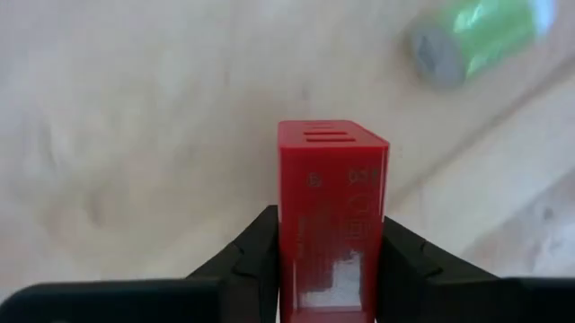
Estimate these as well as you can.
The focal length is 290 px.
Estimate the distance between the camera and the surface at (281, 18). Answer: 12.1 cm, roughly.
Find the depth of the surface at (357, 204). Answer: Approximately 6.9 cm.
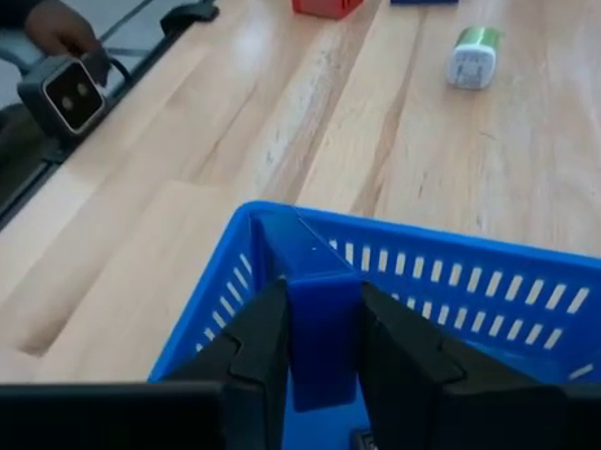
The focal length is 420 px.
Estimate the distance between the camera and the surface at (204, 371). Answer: 6.0 cm, roughly.
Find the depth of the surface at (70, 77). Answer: Approximately 29.6 cm.
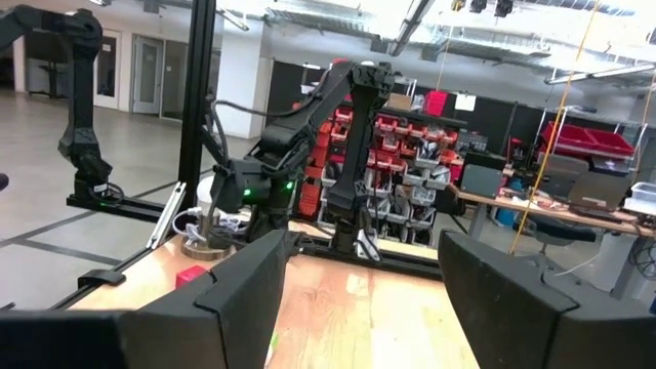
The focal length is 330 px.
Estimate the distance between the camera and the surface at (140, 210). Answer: 75.7 cm, roughly.
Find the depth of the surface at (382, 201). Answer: Approximately 242.8 cm.
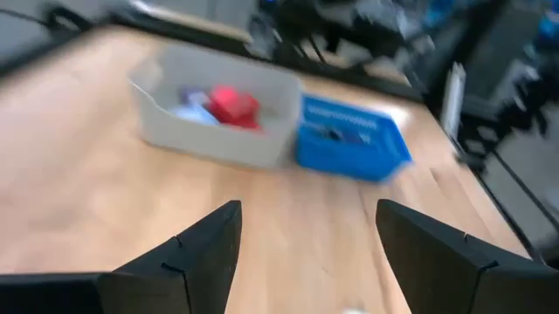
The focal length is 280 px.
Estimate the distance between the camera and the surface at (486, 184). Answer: 47.5 cm, roughly.
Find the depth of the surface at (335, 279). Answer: Approximately 27.6 cm.
